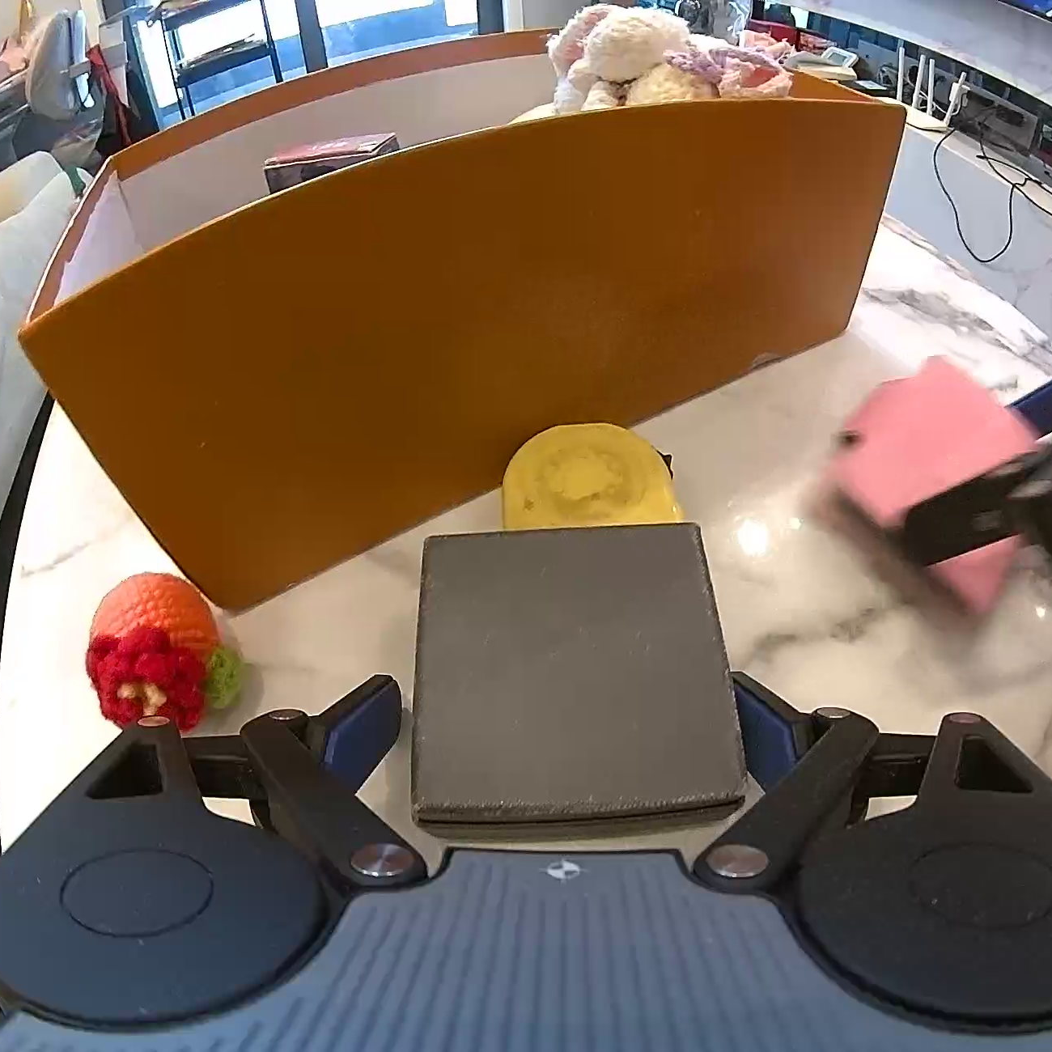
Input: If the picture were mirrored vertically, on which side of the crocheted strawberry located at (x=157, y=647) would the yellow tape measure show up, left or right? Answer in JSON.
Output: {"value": "right"}
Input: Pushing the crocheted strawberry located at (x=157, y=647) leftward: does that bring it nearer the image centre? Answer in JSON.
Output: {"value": "no"}
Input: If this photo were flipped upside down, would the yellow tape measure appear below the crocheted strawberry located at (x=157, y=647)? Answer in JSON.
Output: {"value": "yes"}
